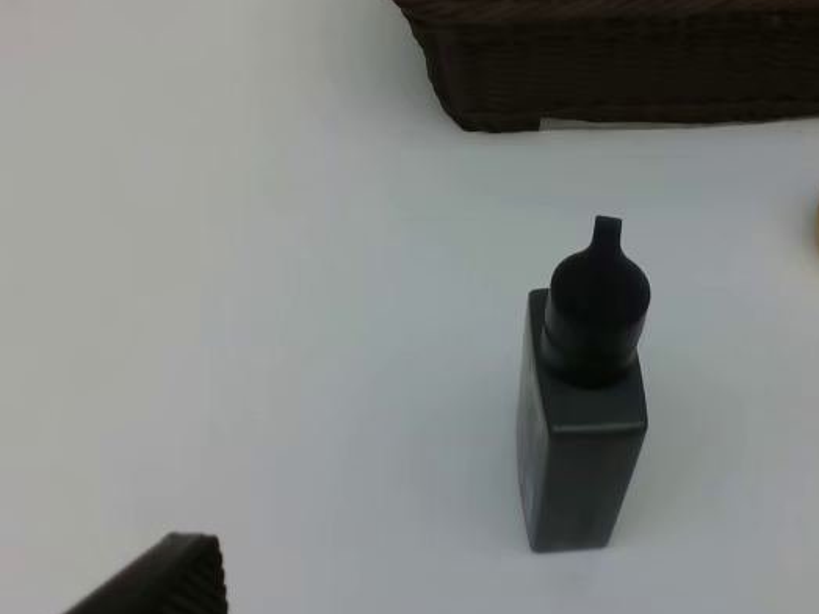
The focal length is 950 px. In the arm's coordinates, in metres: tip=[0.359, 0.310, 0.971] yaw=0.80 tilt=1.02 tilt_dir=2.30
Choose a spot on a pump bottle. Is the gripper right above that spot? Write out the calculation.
Pump bottle: at (583, 400)
Spot straight below the gripper: below the picture
Error right in the picture ≈ 0.033 m
Error up in the picture ≈ 0.101 m
Picture right, in the arm's axes = (cos(yaw), sin(yaw)) = (cos(0.80), sin(0.80)) = (0.697, 0.717)
Picture up, in the arm's axes = (-sin(yaw), cos(yaw)) = (-0.717, 0.697)
Move = error right × picture right + error up × picture up = 0.033 × (0.697, 0.717) + 0.101 × (-0.717, 0.697) = (-0.049, 0.094) m
Goal = tip + move = (0.359, 0.310) + (-0.049, 0.094) = (0.310, 0.404) m
Distance to move = √((-0.049)² + 0.094²) = 0.106 m
Lined up (within 0.02 m)? 0.106 ≥ 0.02, so no
